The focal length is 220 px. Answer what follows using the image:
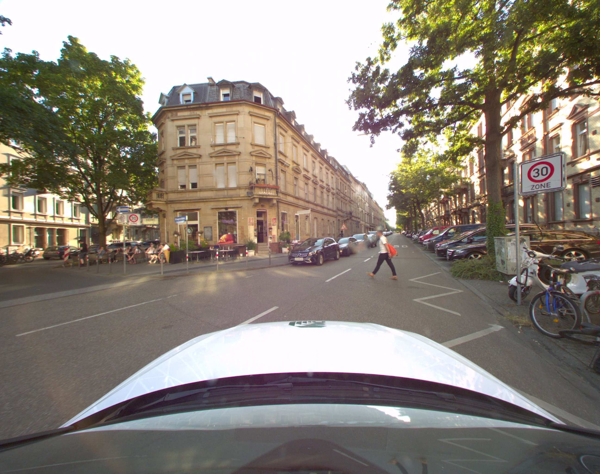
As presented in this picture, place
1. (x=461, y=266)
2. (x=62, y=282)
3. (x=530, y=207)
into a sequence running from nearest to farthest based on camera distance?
(x=461, y=266)
(x=62, y=282)
(x=530, y=207)

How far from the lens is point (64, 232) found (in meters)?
28.6

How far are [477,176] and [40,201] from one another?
56549 mm

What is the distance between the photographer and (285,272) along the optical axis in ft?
33.3

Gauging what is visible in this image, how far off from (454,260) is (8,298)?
14.9m

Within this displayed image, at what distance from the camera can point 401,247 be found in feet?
80.5

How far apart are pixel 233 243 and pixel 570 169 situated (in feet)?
77.8

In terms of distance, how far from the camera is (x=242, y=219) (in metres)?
18.4

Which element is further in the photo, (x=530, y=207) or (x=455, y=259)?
(x=530, y=207)

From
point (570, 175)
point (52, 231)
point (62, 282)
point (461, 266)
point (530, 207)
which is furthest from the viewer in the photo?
point (52, 231)

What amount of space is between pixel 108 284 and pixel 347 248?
531 inches

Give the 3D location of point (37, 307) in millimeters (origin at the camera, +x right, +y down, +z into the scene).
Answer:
(-7044, 1882, 5931)

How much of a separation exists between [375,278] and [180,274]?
8681 millimetres

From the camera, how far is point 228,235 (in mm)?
18502

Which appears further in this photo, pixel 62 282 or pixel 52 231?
pixel 52 231

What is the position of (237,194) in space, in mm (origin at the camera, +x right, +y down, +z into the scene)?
(-5452, -3283, 18302)

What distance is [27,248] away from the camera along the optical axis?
77.8 feet

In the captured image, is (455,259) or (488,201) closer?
(488,201)

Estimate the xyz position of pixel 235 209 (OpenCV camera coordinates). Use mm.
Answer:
(-5670, -2128, 18404)

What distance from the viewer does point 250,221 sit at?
18.3 metres

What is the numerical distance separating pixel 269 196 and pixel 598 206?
19907 millimetres

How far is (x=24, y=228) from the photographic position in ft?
77.2

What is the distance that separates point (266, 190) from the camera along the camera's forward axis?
1826cm
